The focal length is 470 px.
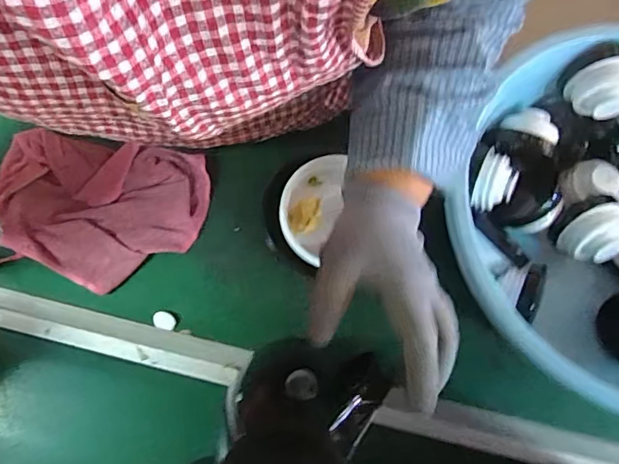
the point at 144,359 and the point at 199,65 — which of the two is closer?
the point at 199,65

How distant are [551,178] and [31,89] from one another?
0.477 meters

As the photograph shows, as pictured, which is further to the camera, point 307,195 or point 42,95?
point 307,195

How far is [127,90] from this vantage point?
0.766 ft

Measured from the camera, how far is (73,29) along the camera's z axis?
0.193m

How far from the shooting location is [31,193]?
537 mm

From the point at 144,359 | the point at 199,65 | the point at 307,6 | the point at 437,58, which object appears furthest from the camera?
the point at 144,359

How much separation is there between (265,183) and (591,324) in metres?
0.409

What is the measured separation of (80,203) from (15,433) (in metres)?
0.252

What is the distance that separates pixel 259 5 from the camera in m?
0.230

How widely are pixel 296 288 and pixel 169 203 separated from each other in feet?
0.580

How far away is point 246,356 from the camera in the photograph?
50.4cm

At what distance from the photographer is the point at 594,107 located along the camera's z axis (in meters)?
0.493

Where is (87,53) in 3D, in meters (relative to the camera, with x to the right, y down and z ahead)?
(-0.098, -0.078, 0.206)

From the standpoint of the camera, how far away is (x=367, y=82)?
354mm

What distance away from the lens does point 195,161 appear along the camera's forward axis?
0.552m

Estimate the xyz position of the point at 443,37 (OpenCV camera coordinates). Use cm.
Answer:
(9.6, -13.9, 33.8)

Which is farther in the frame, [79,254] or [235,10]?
[79,254]

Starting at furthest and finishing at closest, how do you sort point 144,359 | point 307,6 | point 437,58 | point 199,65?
point 144,359 > point 437,58 > point 199,65 > point 307,6

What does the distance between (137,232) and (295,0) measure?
14.66 inches

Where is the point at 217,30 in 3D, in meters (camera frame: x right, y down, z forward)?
(-0.048, -0.104, 0.243)

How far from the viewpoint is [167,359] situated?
0.507m

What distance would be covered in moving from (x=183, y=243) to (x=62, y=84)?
0.276m
